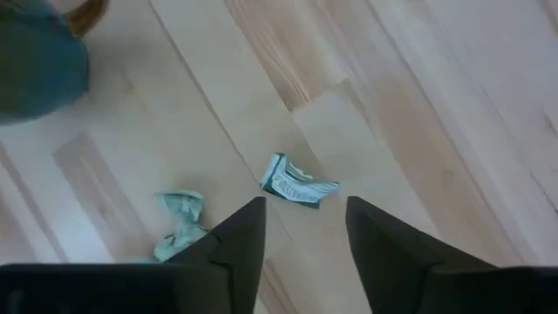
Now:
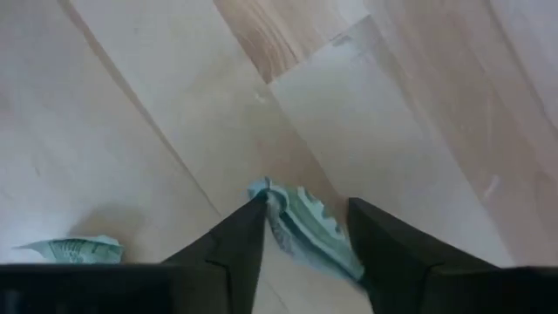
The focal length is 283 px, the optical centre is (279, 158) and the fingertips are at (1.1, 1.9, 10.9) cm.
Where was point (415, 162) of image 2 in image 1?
[373, 161]
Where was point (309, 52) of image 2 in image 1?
[314, 97]
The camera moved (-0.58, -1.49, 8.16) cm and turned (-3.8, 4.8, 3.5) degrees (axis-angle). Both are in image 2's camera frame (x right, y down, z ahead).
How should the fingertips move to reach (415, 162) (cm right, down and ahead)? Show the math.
Same point in image 1: (373, 161)
Lens distortion: small
Corrected for the turn = (373, 161) rotated by (3.8, -4.8, -3.5) degrees = (347, 137)
Shift in x = 347 − 415 = -68 px
Pixels from centre = 347 − 279 = 68 px
Depth = (focal length × move right − pixels from centre × move ahead) / shift = (283 × (-0.58) − 68 × 8.16) / (-68) = (-164.14 − 554.88) / (-68) = -719.02 / (-68) = 10.6 cm
Right of the camera = (x − centre x) × depth / focal length = (415 − 279) × 10.6 / 283 = 5.1 cm
Down from the camera = (y − centre y) × depth / focal length = (162 − 158) × 10.6 / 283 = 0.1 cm
Offset = (right, down, depth) − fingertips = (5.1, 0.1, 10.6) − (1.1, 1.9, 10.9) = (4.0, -1.8, -0.3) cm
Between the fingers? maybe
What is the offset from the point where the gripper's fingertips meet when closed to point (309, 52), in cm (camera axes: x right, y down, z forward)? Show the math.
Same point in image 1: (314, 97)
Lens distortion: small
Corrected for the turn = (314, 97) rotated by (3.8, -4.8, -3.5) degrees = (286, 76)
Shift in y = 76 − 52 = 24 px
Pixels from centre = 76 − 158 = -82 px
Depth = (focal length × move down − pixels from centre × move ahead) / shift = (283 × (-1.49) − (-82) × 8.16) / 24 = (-421.67 − (-669.12)) / 24 = 247.45 / 24 = 10.3 cm
Right of the camera = (x − centre x) × depth / focal length = (309 − 279) × 10.3 / 283 = 1.1 cm
Down from the camera = (y − centre y) × depth / focal length = (52 − 158) × 10.3 / 283 = -3.9 cm
Offset = (right, down, depth) − fingertips = (1.1, -3.9, 10.3) − (1.1, 1.9, 10.9) = (0.0, -5.8, -0.6) cm
Between the fingers? no
